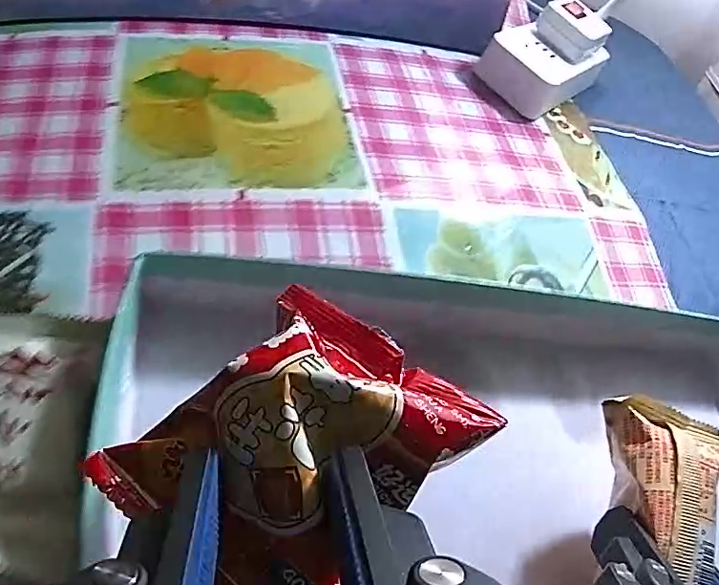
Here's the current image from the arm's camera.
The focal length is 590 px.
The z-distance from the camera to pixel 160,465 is 12 cm.
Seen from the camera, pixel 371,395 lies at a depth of 12 cm.
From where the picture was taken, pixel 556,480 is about 22 cm away.
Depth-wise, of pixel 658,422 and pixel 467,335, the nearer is pixel 658,422.
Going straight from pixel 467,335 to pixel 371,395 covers 12 cm.
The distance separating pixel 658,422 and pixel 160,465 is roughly 16 cm.
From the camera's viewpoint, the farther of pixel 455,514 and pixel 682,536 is pixel 455,514.
